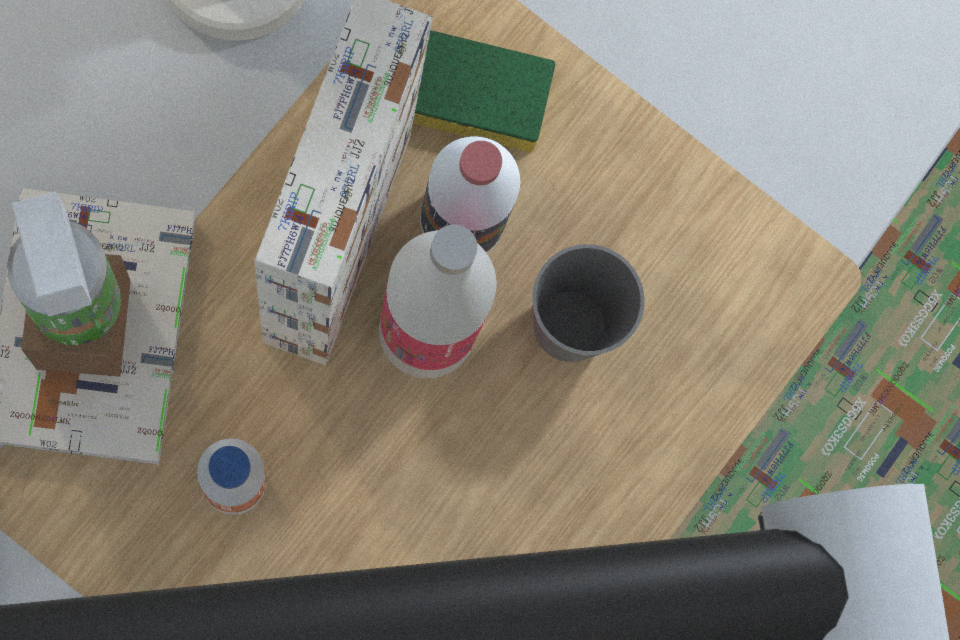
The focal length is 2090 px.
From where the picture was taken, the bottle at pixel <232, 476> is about 1.5 metres away.
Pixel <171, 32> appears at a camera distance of 1.7 metres.
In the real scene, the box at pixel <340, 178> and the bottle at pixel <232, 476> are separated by 0.3 metres, point to point.
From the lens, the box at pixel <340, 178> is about 1.4 metres away.
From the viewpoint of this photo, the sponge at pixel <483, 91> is 1.7 metres away.
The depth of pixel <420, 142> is 1.7 metres.
